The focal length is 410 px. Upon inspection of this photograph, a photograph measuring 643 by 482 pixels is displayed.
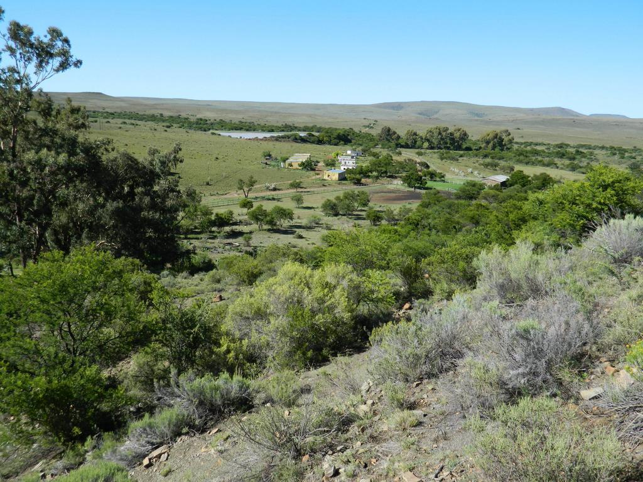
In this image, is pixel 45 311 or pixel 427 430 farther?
pixel 45 311

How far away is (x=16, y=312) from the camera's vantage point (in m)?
10.1

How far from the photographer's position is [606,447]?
3.71 m

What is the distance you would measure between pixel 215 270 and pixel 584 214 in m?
20.5

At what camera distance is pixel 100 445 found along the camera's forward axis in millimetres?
7891

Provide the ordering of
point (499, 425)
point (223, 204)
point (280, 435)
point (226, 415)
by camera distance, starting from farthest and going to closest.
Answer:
point (223, 204), point (226, 415), point (280, 435), point (499, 425)

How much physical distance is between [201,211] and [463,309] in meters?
41.0

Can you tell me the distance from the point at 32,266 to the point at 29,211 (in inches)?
584

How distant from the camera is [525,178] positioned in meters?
65.9

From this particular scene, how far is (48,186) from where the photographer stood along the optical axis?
2241cm

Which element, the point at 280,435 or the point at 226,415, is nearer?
the point at 280,435

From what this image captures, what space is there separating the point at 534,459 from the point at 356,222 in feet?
157

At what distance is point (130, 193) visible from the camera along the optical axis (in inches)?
1101

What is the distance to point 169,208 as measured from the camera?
2905 centimetres

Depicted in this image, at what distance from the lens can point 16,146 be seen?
22078 millimetres

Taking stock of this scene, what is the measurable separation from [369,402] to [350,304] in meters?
5.81

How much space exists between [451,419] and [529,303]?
12.1ft

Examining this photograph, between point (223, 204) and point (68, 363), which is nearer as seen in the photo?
point (68, 363)

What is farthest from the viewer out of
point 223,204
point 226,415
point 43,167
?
point 223,204

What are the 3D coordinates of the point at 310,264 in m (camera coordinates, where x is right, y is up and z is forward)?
(-0.59, -1.26, 21.72)

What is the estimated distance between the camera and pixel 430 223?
39.9m

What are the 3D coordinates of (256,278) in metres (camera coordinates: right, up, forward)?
(-3.58, -2.09, 22.39)

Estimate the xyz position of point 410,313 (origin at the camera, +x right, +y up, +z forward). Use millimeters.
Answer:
(2682, -2174, 12172)
